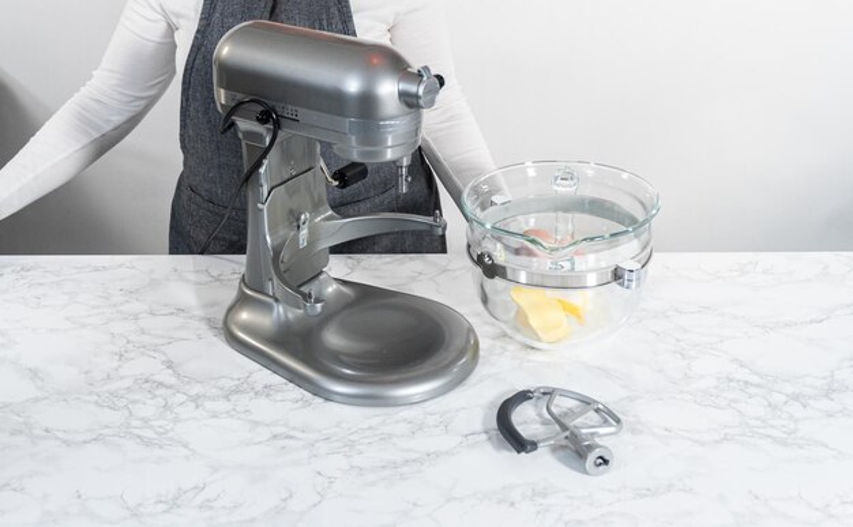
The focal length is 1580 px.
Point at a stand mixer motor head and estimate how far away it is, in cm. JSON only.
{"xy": [329, 89], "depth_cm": 178.5}
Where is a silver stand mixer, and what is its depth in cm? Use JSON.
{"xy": [307, 226], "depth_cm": 197.7}
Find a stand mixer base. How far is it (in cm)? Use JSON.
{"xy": [357, 343], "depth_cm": 191.3}
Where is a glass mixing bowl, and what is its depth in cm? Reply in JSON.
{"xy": [559, 248], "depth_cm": 184.6}
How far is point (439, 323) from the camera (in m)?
1.95
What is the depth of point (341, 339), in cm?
192.3
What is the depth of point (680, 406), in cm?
183.8
